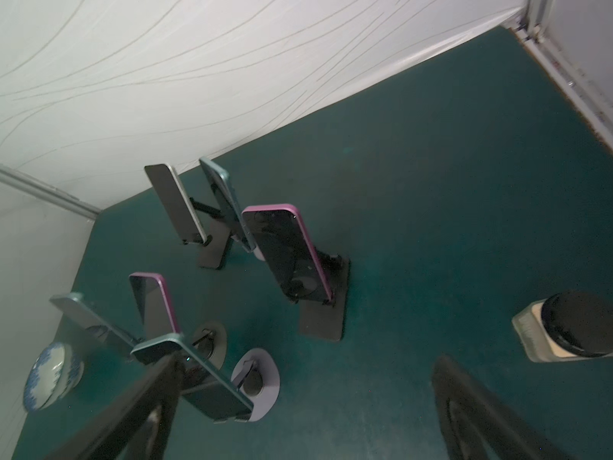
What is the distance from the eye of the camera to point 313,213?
0.461 meters

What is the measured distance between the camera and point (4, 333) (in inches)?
24.49

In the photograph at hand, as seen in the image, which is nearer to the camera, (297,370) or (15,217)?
(297,370)

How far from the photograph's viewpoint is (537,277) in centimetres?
29.1

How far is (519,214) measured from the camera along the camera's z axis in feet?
1.055

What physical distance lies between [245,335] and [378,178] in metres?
0.327

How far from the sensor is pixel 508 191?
1.104ft

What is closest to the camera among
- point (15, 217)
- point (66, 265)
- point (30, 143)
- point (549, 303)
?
point (549, 303)

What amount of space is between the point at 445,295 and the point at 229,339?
336 millimetres

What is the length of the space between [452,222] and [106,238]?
88.2 cm

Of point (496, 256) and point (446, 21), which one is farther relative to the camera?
point (446, 21)

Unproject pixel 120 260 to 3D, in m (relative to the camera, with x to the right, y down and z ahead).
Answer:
(-0.486, 0.075, 0.676)

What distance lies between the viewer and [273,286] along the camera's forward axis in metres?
0.439

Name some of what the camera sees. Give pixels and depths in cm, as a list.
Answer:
- black lid [570, 331]: 18.7 cm

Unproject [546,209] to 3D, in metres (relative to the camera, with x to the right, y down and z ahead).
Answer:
(0.290, -0.023, 0.311)

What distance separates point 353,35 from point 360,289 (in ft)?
1.369

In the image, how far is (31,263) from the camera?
0.690 meters

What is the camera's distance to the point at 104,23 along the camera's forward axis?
0.411 metres
